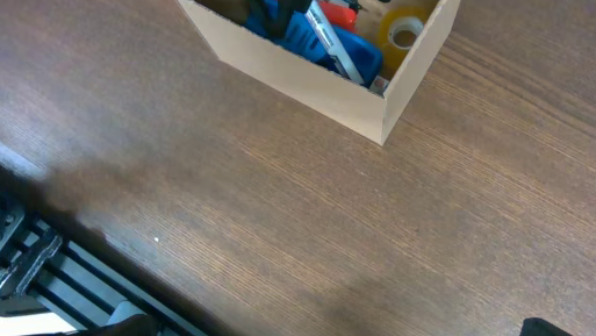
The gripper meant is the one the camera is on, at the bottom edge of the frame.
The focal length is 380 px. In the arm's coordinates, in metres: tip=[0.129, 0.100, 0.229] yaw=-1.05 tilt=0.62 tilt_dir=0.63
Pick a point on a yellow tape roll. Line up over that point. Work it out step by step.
Yellow tape roll: at (403, 22)
Going straight down, the gripper lands at: (362, 287)
Error right in the image ≈ 0.041 m
Error up in the image ≈ 0.247 m
Image right, in the arm's axes = (cos(yaw), sin(yaw)) = (cos(-1.05), sin(-1.05)) = (0.498, -0.867)
Image up, in the arm's axes = (-sin(yaw), cos(yaw)) = (0.867, 0.498)
Move = error right × image right + error up × image up = 0.041 × (0.498, -0.867) + 0.247 × (0.867, 0.498) = (0.235, 0.087) m
New position = tip + move = (0.129, 0.100) + (0.235, 0.087) = (0.364, 0.187) m
Length of the move = √(0.235² + 0.087²) = 0.251 m
Lined up already (within 0.02 m)? 0.251 ≥ 0.02, so no
